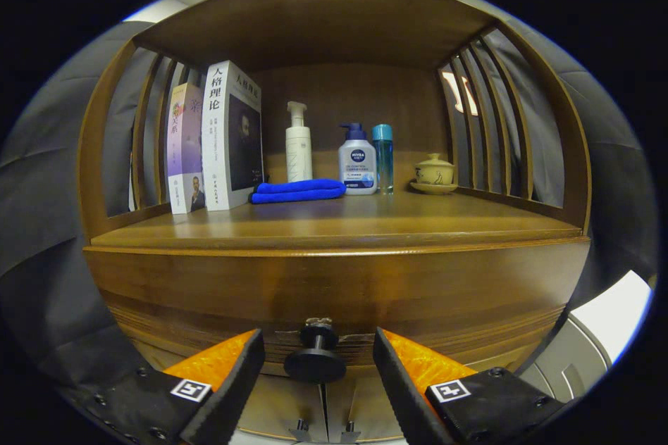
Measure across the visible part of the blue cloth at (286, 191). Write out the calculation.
Real span ≈ 13.1 cm
Edge pixels: (252, 194), (345, 187)
Apparent span = √((345 - 252)² + (194 - 187)²) = 93 px
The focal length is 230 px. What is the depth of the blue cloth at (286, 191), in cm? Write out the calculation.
Depth = focal length · real span / apparent span = 230 · 13.1 / 93 = 32.4 cm
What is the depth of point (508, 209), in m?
0.22
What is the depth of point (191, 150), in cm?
27.2
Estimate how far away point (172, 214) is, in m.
0.29
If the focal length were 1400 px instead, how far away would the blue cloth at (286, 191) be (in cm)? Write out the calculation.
Depth = focal length · real span / apparent span = 1400 · 13.1 / 93 = 197.2 cm
